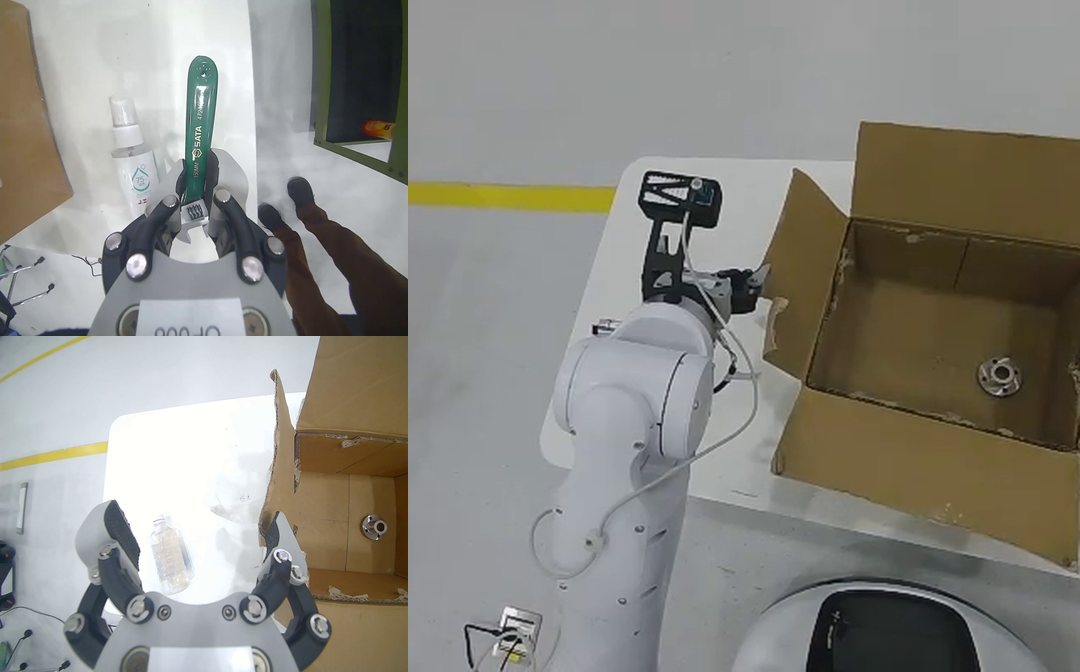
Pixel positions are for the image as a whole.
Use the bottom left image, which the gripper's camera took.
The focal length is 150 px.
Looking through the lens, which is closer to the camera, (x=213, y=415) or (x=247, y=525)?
(x=247, y=525)

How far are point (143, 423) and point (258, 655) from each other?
54.7 centimetres

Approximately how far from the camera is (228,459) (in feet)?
1.304

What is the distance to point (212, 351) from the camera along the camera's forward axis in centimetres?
113.2

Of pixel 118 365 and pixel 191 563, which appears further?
pixel 118 365

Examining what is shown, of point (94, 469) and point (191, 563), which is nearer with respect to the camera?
point (191, 563)

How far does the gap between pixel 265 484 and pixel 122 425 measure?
18.36 inches

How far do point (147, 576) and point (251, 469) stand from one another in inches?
15.36

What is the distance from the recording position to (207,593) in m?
0.366

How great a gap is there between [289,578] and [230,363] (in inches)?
60.08

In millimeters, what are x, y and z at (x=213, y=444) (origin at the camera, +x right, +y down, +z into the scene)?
(39, -166, 411)

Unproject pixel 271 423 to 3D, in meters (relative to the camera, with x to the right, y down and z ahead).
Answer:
(0.190, -0.212, 0.387)

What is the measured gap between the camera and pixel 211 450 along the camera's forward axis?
1.342 feet

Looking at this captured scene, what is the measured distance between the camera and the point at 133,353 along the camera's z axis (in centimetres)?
127.1

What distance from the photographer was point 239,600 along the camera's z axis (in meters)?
0.064

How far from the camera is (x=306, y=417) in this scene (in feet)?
0.664

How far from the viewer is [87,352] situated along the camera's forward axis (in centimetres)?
138.7
